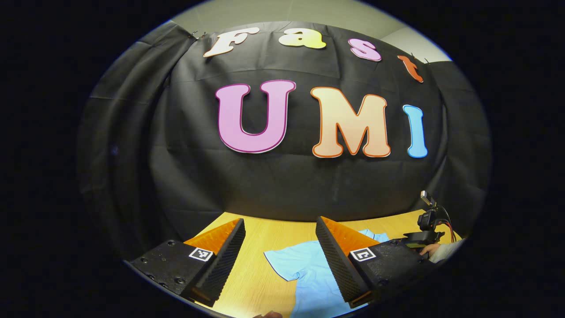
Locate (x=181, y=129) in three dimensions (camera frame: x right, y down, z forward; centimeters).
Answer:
(-45.6, -16.2, 50.6)

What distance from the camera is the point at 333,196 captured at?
1.666 feet

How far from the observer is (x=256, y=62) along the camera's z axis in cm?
47.3

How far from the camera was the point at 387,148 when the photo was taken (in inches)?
17.92

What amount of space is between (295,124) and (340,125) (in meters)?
0.163

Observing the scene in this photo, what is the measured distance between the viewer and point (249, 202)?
0.545 metres

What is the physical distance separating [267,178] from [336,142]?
0.289m

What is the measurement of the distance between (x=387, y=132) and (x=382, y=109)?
109mm

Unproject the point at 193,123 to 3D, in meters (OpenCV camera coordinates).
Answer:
(-0.384, -0.180, 0.504)

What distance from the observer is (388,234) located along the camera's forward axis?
0.354 m

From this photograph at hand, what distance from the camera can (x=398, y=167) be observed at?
0.457 metres

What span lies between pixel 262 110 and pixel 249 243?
20.67 inches

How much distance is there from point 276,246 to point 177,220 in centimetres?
55.6

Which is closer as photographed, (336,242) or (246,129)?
(336,242)

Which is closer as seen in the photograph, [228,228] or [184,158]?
[228,228]

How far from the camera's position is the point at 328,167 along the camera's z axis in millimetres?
492

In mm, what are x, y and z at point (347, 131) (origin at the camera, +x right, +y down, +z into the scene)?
(237, -121, 466)

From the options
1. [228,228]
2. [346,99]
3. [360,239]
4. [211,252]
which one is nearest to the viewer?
[211,252]

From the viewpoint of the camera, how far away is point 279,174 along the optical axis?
51.0 centimetres

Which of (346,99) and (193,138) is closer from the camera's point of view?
(346,99)

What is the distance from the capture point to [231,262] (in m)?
0.076

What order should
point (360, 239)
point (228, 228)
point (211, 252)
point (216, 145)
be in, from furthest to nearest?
point (216, 145)
point (228, 228)
point (360, 239)
point (211, 252)

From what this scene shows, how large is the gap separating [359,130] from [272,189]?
1.364 feet
